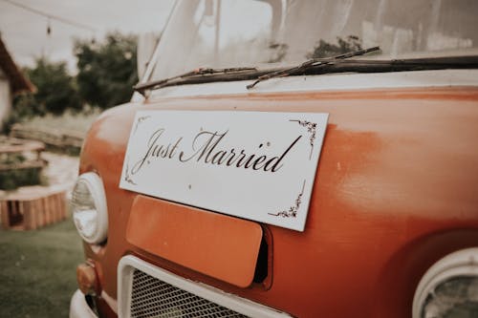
The headlight @ (x=90, y=208) vs the white sign board @ (x=228, y=161): is the first one farther from the camera? Answer: Yes.
Is the gap between the camera and the wiper blade @ (x=310, y=65) smaller than 3 m? Answer: Yes.
What depth would a depth sensor at the camera report for the spot at (x=420, y=3) (m)? Tell me briefly. Answer: Maybe 1.49 m.
How far into the scene is the spot at (x=139, y=195), counting from the camera (m)? Tell me briefly. Answer: The camera is 1.61 m from the spot at (x=139, y=195).
